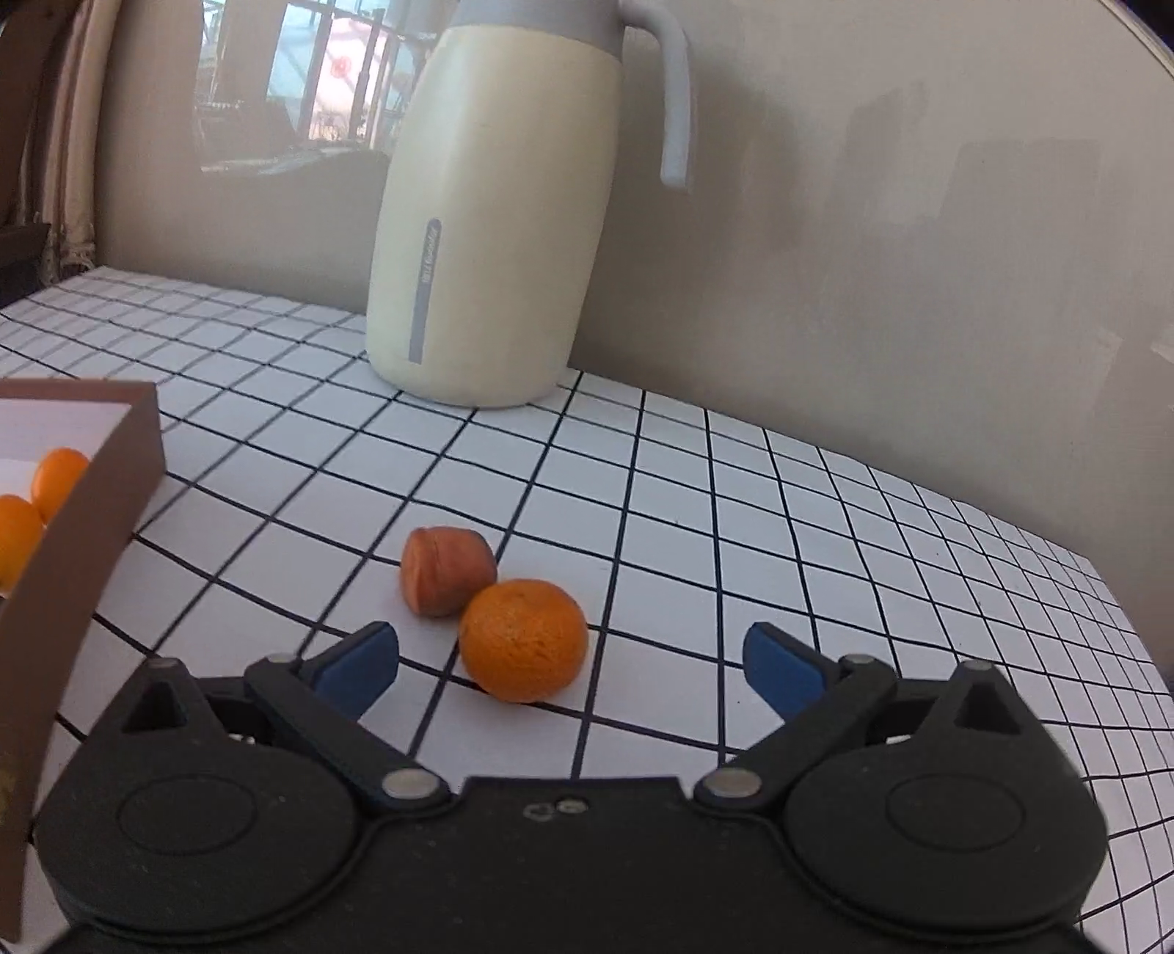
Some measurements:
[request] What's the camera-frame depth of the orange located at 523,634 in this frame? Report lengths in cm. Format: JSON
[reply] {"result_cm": 14.8}
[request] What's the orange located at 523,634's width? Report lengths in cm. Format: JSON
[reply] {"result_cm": 3.7}
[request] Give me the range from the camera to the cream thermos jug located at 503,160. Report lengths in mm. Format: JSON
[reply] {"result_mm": 231}
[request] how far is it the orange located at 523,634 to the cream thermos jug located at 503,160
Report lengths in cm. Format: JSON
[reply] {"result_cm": 22.0}
